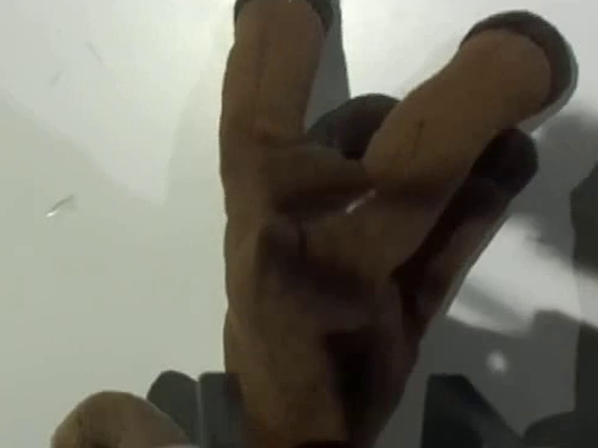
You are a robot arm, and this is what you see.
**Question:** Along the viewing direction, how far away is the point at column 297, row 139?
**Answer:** 0.254 meters

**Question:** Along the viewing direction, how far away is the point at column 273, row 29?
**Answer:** 0.268 meters

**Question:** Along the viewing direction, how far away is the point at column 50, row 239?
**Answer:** 0.334 meters

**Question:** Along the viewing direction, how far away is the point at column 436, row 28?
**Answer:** 0.300 meters

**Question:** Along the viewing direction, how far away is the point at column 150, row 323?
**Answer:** 0.333 meters

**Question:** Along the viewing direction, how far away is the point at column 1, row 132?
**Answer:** 0.330 meters

